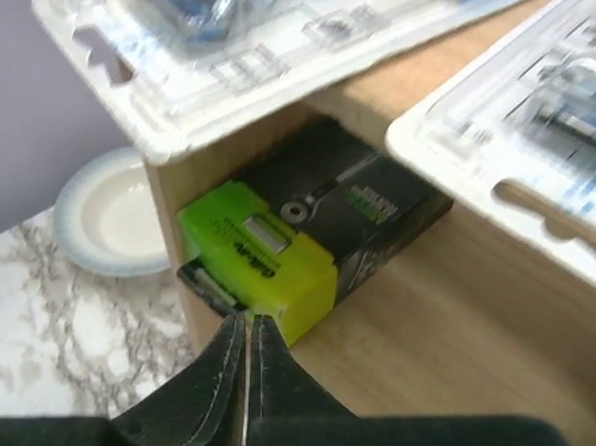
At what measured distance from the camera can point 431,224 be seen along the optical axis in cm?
40.1

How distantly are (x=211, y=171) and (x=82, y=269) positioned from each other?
357mm

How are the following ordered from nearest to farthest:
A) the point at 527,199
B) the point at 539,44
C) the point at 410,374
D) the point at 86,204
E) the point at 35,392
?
the point at 527,199, the point at 539,44, the point at 410,374, the point at 35,392, the point at 86,204

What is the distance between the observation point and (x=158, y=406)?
8.3 centimetres

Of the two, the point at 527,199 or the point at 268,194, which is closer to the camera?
the point at 527,199

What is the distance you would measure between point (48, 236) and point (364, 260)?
1.548 ft

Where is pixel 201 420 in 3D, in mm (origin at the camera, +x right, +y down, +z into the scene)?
(-14, 29, 75)

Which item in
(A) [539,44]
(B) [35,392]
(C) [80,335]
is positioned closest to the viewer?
(A) [539,44]

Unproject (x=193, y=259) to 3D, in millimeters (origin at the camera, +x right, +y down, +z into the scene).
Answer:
(-67, 24, 339)

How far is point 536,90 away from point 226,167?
225 mm

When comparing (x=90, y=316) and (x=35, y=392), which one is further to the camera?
(x=90, y=316)

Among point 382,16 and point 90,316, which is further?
point 90,316

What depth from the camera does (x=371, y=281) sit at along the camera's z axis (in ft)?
1.215

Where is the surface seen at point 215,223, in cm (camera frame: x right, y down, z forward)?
(-5.2, 0.0, 33.1)

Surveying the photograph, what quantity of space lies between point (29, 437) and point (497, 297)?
0.371 metres

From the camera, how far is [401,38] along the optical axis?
0.570 ft

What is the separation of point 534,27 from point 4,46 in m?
0.548

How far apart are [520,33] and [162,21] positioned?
4.50 inches

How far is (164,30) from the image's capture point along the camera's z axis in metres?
0.171

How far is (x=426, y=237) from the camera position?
1.301 feet

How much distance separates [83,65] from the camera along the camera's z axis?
0.164 metres

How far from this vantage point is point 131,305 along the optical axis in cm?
59.3

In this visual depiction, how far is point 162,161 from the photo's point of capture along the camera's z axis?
0.461ft
